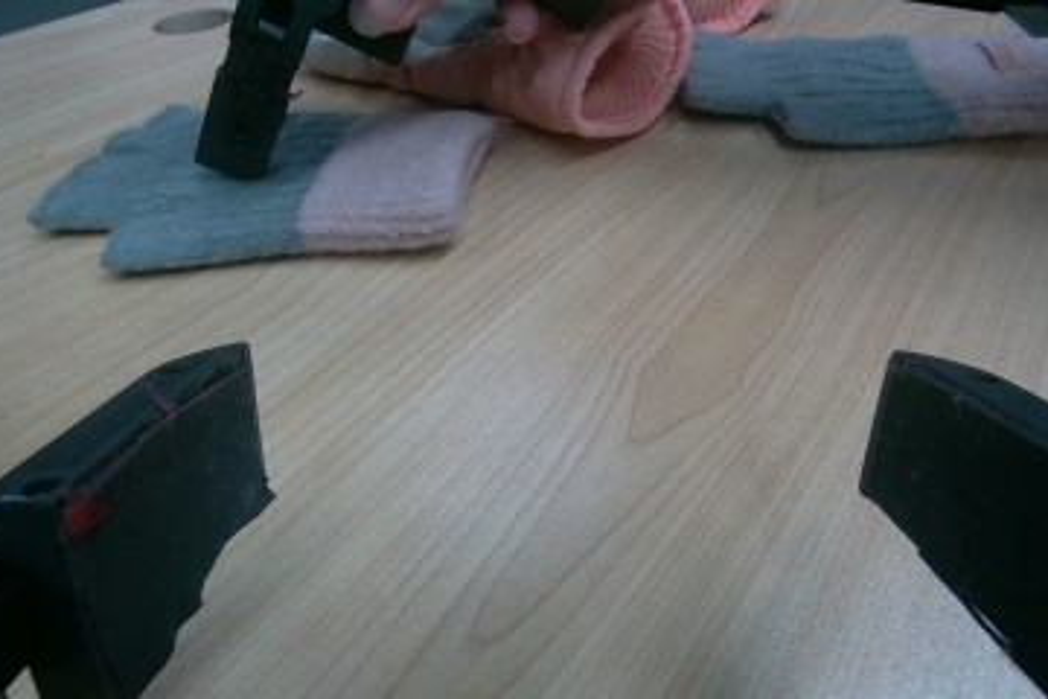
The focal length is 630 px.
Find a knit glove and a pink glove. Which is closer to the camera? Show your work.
Knit glove: pixel (359, 193), depth ≈ 21.2 cm
Pink glove: pixel (487, 68), depth ≈ 25.1 cm
Depths: 21.2 < 25.1
Closer: knit glove
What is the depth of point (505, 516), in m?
0.14
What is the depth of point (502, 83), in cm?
24.8
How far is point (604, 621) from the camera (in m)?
0.12
